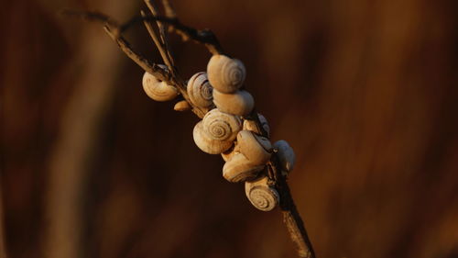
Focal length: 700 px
true length of the snail shell at (234, 102)	1.4 centimetres
range to the thin branch at (176, 81)	26.1 centimetres
the thin branch at (176, 81) to the cluster of snail shells at (229, 127) straight line	2.7 centimetres
est. length of the cluster of snail shells at (229, 127)	6.5 centimetres
